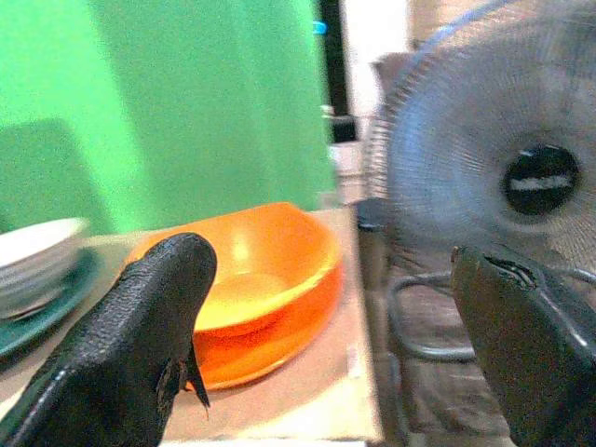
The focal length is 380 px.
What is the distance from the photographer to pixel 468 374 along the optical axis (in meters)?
0.583

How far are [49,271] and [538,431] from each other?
391 mm

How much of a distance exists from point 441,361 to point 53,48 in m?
0.695

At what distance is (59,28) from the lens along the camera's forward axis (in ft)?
1.438

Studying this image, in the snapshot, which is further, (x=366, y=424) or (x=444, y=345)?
(x=444, y=345)

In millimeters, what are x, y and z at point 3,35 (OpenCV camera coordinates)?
(-353, -224, 446)

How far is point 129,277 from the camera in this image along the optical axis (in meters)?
0.073

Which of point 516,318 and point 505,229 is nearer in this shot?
point 516,318

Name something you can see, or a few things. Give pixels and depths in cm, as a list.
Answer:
- orange bowl [250, 261]: 37.9 cm

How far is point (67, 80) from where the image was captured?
0.461 m

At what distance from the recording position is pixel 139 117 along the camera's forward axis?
47.5 centimetres

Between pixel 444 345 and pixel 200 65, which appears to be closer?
pixel 200 65

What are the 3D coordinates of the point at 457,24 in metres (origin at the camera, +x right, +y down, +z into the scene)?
(0.198, -0.251, 0.468)

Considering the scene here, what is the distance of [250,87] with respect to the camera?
0.449 meters

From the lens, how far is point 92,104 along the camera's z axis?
1.546 ft

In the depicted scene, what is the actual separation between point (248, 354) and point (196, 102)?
322 mm

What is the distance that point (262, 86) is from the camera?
44.8 cm

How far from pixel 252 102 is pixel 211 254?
389mm
